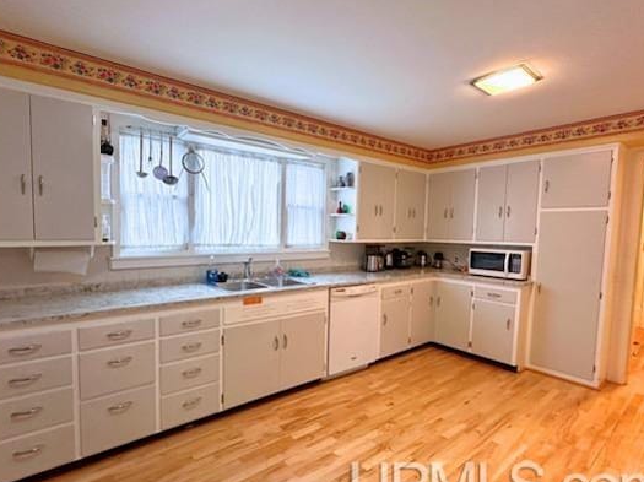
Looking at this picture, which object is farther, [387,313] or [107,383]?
[387,313]

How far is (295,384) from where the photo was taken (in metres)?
3.00

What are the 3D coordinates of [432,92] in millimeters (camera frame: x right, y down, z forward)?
(838, -1141, 2836)

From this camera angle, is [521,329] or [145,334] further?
[521,329]

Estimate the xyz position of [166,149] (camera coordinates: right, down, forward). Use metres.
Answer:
(-1.28, -0.75, 2.82)

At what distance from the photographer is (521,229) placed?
389 centimetres

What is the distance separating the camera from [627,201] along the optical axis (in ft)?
11.6

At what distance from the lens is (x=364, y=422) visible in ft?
8.71

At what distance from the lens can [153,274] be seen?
275 centimetres

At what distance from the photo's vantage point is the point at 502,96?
291cm

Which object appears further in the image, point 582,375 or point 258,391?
point 582,375

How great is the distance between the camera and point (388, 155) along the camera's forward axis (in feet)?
14.5

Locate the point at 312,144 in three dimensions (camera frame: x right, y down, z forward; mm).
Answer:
(-114, -971, 3590)

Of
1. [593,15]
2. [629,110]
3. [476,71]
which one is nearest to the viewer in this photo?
[593,15]

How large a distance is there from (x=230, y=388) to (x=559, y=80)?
322 centimetres

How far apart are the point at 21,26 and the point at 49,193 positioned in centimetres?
92

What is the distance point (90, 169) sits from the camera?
2.19m

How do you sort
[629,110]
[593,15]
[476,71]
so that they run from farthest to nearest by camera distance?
[629,110] → [476,71] → [593,15]

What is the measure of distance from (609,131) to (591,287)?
4.67 feet

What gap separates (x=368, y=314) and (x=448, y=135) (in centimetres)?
219

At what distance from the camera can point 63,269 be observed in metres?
2.25

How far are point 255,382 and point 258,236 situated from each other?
4.55ft

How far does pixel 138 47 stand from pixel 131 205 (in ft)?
3.67
